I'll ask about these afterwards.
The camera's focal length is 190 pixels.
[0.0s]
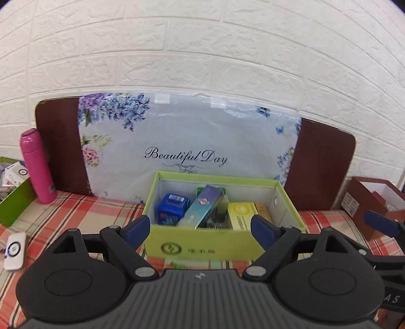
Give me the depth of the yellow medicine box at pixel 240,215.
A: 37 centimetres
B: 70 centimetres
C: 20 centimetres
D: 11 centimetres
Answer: A
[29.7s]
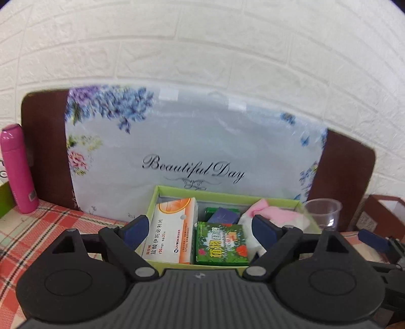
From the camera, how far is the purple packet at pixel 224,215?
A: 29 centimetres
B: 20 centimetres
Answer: A
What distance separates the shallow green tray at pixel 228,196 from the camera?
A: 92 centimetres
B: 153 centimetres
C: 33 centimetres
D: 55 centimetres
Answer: C
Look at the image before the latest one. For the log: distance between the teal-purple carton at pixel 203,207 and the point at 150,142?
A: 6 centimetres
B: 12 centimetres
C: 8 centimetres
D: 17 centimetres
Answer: D
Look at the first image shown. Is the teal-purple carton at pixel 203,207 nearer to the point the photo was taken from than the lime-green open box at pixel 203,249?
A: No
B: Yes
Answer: A
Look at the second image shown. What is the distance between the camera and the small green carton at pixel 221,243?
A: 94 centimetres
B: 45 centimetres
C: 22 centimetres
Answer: C
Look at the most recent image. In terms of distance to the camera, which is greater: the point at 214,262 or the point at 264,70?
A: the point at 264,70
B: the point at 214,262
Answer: A
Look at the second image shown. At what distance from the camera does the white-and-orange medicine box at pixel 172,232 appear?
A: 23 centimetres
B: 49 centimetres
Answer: A
